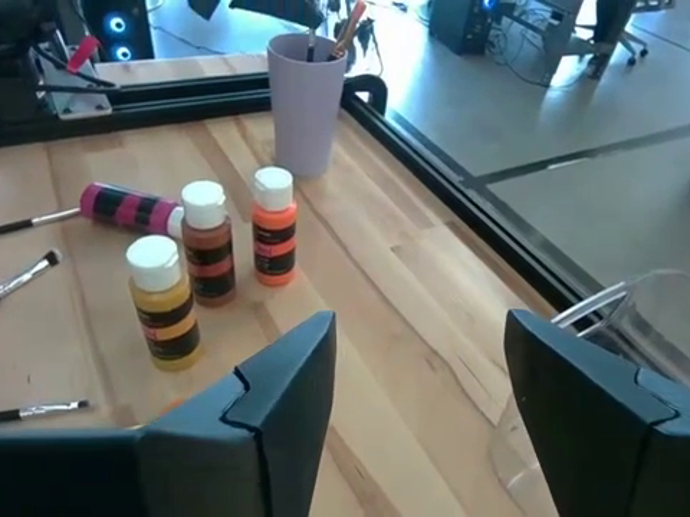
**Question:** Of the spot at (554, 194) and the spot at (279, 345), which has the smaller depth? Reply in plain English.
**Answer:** The spot at (279, 345) is closer to the camera.

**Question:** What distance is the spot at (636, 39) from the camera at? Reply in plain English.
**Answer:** Roughly 358.2 cm.

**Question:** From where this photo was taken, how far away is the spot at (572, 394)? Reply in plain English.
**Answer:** Roughly 7.8 cm.

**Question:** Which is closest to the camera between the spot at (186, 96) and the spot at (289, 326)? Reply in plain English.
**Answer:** The spot at (289, 326), I think.

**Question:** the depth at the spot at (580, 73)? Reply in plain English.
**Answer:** 328.1 cm or so.

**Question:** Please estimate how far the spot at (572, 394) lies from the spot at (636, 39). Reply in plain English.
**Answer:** I'd say 459.5 cm.

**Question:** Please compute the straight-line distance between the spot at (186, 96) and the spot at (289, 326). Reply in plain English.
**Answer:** It's about 38.6 cm.

